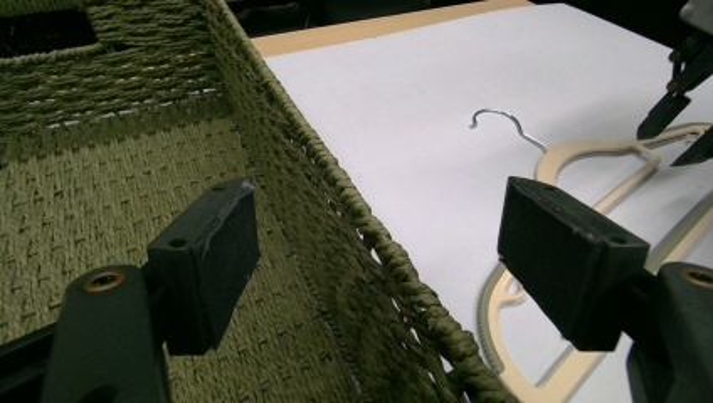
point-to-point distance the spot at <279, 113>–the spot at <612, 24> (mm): 712
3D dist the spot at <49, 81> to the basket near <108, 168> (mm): 87
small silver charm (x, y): Not visible
